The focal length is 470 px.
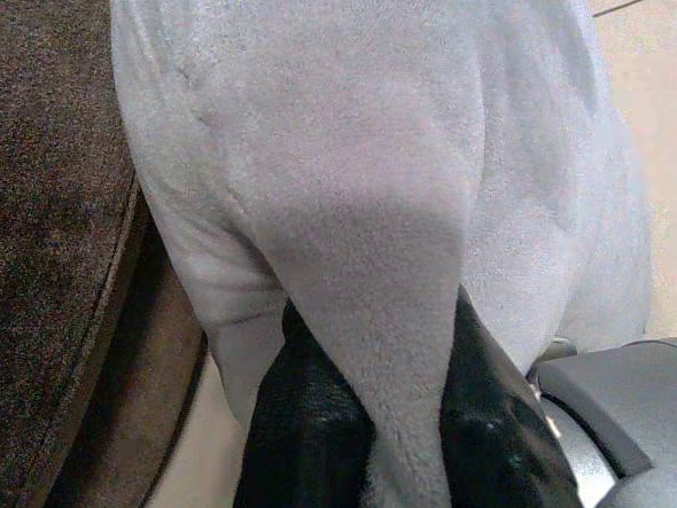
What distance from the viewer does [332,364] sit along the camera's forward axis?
61 millimetres

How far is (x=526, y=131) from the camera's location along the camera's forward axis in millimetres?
117

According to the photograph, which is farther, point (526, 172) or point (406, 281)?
point (526, 172)

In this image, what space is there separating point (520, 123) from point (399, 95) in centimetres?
5.4

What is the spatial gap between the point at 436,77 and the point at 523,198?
5.0 cm

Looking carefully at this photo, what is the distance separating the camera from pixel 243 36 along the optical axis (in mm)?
73

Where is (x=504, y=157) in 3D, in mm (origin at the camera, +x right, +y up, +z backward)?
(40, 23, -113)

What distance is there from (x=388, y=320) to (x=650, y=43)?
55.1 centimetres

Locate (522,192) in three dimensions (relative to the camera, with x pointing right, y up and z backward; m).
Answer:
(0.046, 0.016, -0.118)

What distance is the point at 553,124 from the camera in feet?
0.405

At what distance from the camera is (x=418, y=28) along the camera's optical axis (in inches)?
3.18

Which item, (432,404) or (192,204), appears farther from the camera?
(192,204)

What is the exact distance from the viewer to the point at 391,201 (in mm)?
63

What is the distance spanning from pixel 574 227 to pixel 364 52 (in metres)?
0.088

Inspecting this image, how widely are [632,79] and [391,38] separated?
0.487 metres

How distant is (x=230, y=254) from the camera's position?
0.100 metres

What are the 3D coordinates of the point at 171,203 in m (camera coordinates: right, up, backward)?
(-0.035, 0.011, -0.099)

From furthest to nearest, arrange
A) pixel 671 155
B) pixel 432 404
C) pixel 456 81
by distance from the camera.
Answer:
pixel 671 155, pixel 456 81, pixel 432 404

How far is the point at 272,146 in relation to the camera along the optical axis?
70 mm

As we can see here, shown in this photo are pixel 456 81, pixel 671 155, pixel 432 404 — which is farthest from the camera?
pixel 671 155

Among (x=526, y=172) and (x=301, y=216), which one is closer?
(x=301, y=216)

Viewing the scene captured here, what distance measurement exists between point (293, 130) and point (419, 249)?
0.026m

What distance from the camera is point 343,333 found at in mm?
61
